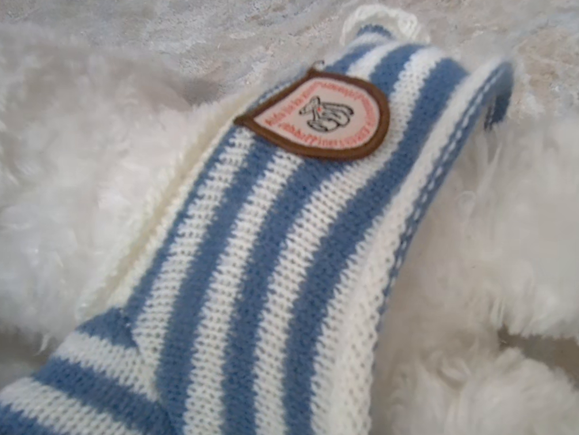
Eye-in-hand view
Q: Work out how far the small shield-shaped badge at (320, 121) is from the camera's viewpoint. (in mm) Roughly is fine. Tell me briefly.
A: Roughly 115 millimetres from the viewpoint.
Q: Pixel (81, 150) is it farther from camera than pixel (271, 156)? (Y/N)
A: Y
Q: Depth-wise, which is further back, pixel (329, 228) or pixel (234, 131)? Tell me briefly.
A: Pixel (234, 131), by depth.
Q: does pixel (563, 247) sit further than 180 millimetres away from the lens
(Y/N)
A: N
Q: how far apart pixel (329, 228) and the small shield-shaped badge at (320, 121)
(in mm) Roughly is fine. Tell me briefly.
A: Best guess: 32 millimetres.
